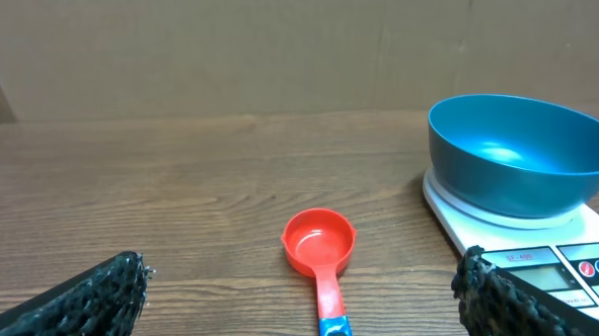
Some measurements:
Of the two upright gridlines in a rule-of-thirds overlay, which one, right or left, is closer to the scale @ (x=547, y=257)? Right.
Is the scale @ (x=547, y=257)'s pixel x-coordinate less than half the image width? No.
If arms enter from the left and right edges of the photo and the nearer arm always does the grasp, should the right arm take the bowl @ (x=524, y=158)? Yes.
